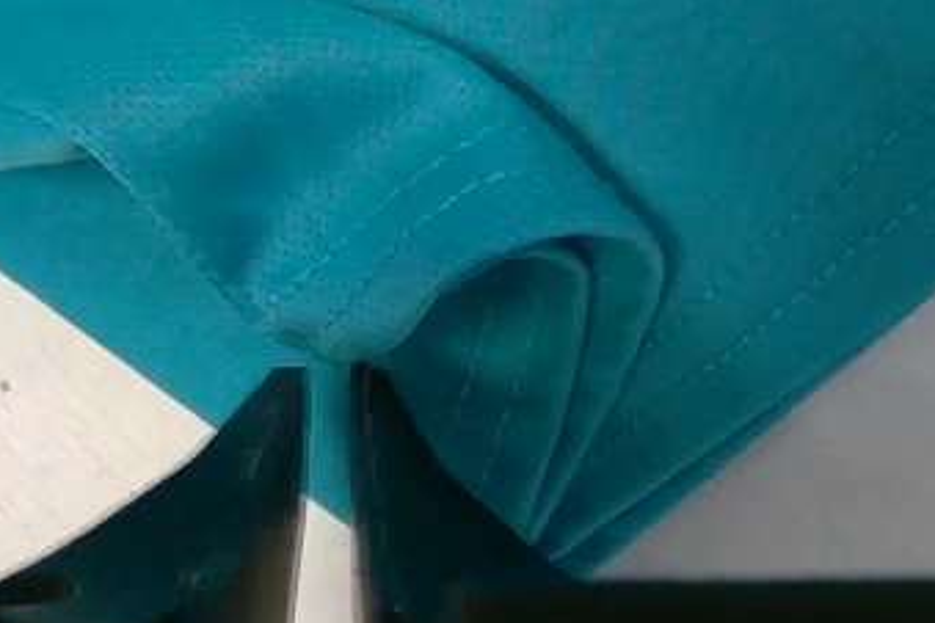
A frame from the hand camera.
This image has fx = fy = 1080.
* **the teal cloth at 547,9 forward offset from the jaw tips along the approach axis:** 3.6 cm
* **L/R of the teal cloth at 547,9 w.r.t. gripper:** Right
